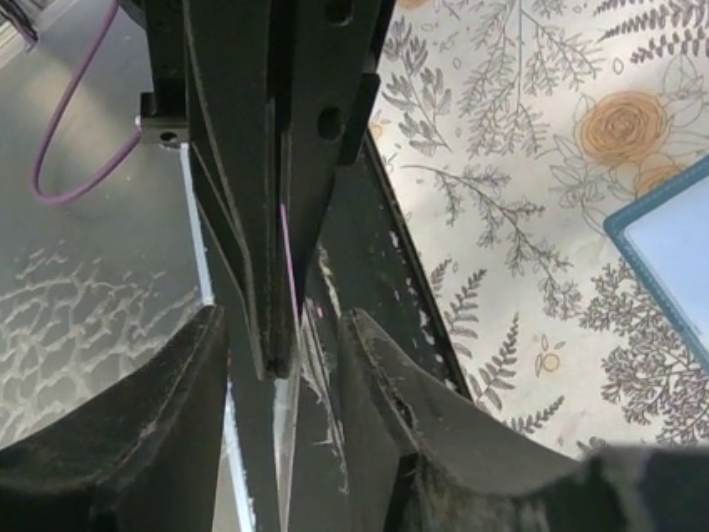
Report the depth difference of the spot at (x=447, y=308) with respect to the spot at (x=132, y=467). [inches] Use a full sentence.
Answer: The additional distance from the camera to the spot at (x=447, y=308), beyond the spot at (x=132, y=467), is 11.5 inches.
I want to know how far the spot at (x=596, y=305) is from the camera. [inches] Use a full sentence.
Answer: As far as I can tell, the spot at (x=596, y=305) is 12.7 inches from the camera.
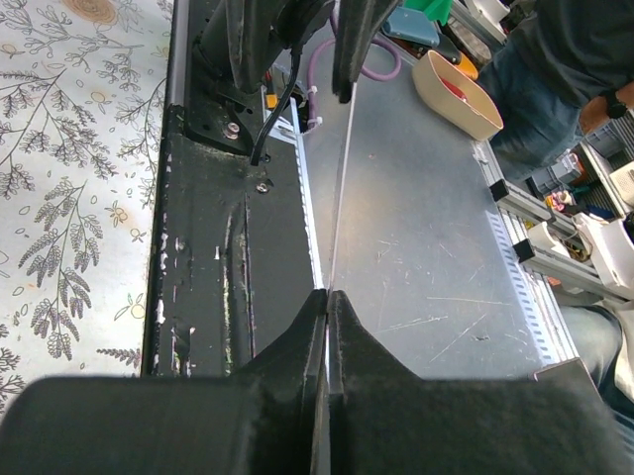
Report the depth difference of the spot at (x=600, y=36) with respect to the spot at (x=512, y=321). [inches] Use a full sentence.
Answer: The additional distance from the camera to the spot at (x=600, y=36), beyond the spot at (x=512, y=321), is 20.2 inches.
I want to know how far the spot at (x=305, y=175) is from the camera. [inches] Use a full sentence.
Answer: As far as I can tell, the spot at (x=305, y=175) is 15.6 inches from the camera.
